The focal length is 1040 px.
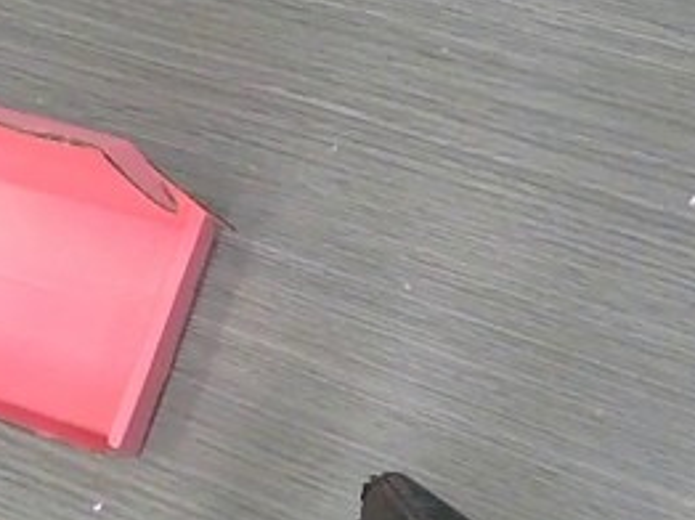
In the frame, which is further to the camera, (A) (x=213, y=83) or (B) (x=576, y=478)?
(A) (x=213, y=83)

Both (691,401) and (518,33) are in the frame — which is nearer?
(691,401)

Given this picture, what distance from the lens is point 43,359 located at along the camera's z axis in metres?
0.34

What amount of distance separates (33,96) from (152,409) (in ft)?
0.41

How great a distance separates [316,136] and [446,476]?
120 millimetres

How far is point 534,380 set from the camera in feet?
1.09

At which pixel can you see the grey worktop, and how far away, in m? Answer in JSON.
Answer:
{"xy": [579, 49], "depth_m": 0.363}

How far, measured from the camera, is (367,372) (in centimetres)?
33.6

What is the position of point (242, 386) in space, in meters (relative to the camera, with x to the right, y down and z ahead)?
(-0.034, 0.041, 0.336)

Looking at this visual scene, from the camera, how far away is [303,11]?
37.1 cm

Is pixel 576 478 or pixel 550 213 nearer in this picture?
pixel 576 478

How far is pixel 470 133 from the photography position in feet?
1.17

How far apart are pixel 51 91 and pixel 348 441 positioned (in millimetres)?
163

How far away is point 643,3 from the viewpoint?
14.41 inches

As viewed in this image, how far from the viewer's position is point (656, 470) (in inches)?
12.80

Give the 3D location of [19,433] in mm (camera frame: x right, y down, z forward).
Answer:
(-109, 58, 333)

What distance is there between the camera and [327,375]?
1.102ft

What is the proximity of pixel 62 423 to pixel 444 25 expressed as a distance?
0.605ft
